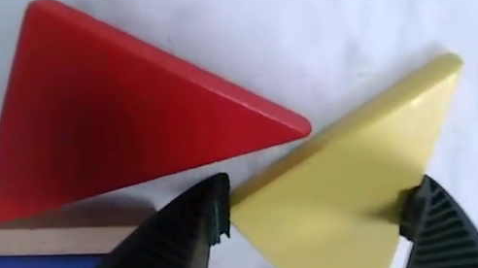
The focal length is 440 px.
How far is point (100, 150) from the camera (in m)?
0.110
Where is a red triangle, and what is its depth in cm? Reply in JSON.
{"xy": [106, 113], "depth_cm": 10.6}
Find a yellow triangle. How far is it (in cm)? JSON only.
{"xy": [318, 215], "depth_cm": 12.1}
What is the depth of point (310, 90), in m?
0.111
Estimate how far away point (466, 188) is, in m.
0.123
